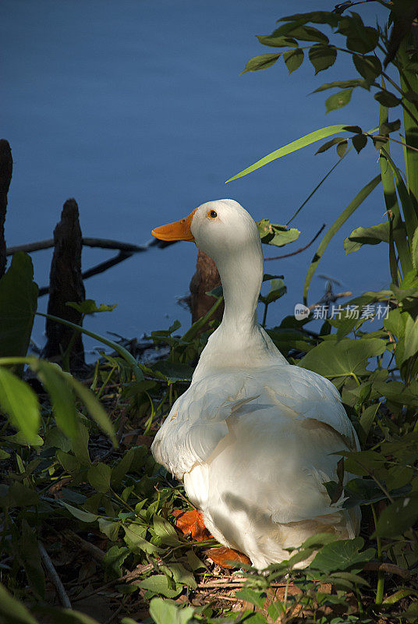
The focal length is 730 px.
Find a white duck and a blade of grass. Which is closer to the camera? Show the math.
White duck: pixel (254, 415), depth ~ 81.6 cm
Blade of grass: pixel (393, 204), depth ~ 108.9 cm
Compare the depths: 81.6 < 108.9
Closer to the camera: white duck
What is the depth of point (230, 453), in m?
0.819
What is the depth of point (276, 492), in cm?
78.0
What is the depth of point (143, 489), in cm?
98.5
